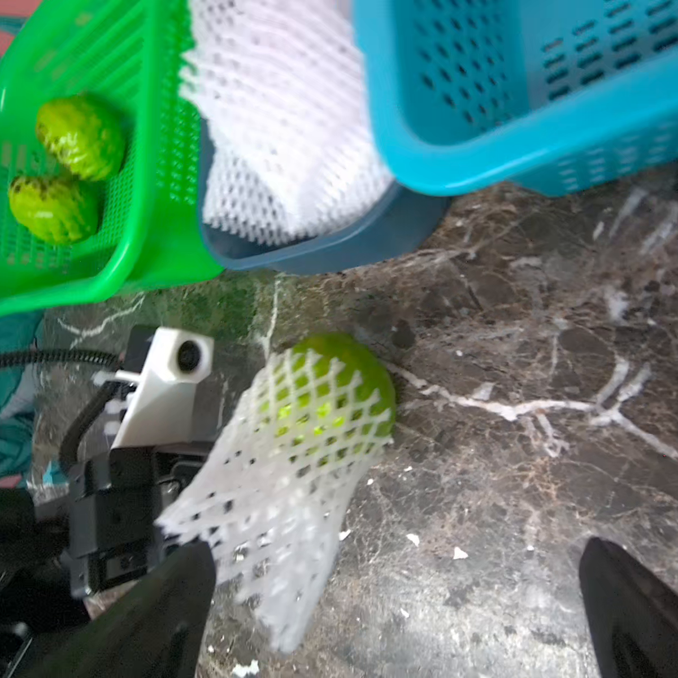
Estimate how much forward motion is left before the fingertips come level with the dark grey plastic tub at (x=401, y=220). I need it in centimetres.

Approx. 13.9 centimetres.

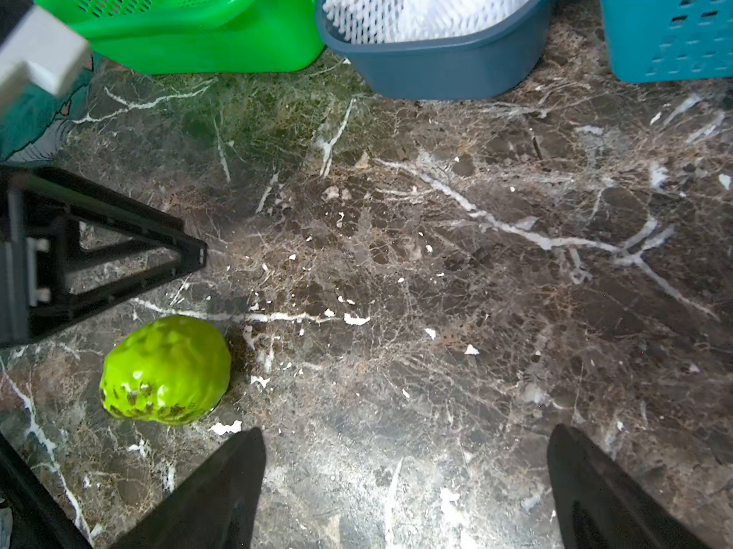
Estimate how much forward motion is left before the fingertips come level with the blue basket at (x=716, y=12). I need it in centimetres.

Approx. 11.3 centimetres.

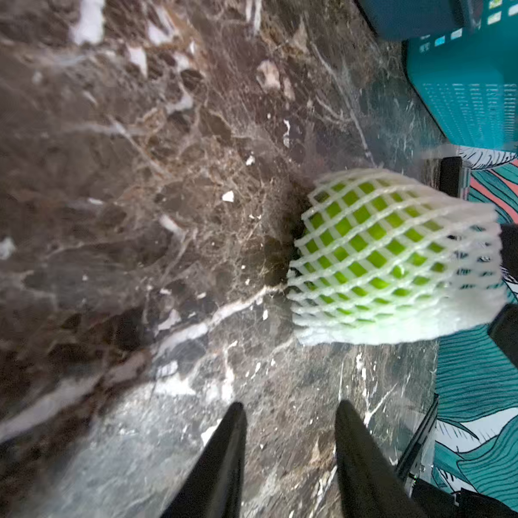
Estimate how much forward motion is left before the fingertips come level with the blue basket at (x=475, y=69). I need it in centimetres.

Approx. 22.1 centimetres.

